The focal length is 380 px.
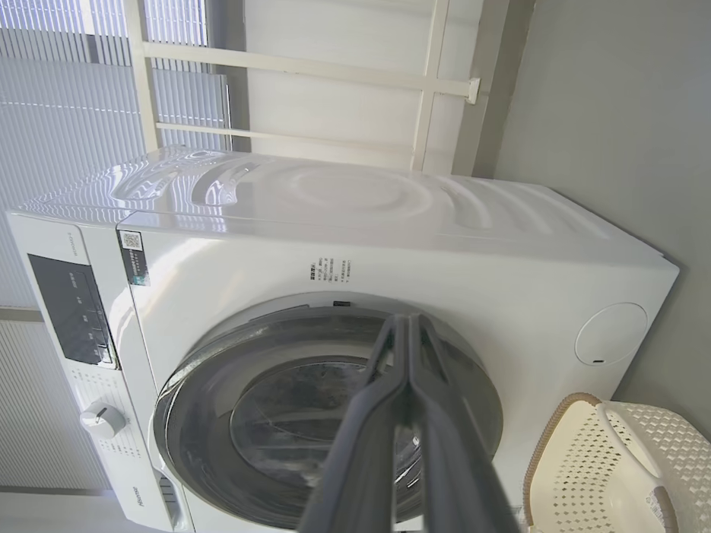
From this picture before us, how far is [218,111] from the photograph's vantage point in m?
1.13

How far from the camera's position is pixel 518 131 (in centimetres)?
95.3

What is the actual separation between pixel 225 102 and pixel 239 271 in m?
0.91

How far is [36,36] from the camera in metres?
1.10

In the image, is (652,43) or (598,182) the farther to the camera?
(598,182)

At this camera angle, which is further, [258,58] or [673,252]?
[258,58]

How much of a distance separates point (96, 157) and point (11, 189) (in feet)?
1.05

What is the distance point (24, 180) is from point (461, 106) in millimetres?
1416

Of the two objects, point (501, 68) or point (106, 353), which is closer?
point (106, 353)

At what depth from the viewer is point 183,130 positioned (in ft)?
3.68

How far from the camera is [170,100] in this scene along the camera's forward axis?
111.5 centimetres

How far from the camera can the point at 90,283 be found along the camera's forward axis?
41.0 centimetres

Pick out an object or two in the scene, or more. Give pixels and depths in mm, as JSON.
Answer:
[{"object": "pale slatted wall", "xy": [24, 107], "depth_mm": 1186}]

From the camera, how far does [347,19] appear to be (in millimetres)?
1011

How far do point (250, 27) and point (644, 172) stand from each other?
101.4 cm

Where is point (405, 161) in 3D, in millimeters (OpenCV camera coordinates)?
(161, -334, 1184)

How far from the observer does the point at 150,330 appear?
422 mm

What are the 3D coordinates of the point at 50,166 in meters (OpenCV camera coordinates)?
(-0.967, -0.320, 1.260)
